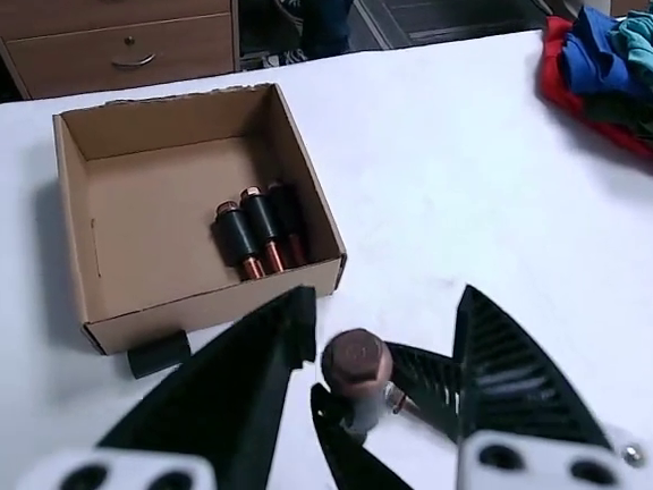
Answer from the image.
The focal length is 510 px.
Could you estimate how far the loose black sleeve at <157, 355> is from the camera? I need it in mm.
299
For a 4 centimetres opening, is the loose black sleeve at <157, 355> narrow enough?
Yes.
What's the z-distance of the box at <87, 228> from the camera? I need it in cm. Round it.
34
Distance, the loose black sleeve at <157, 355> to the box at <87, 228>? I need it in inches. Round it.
4
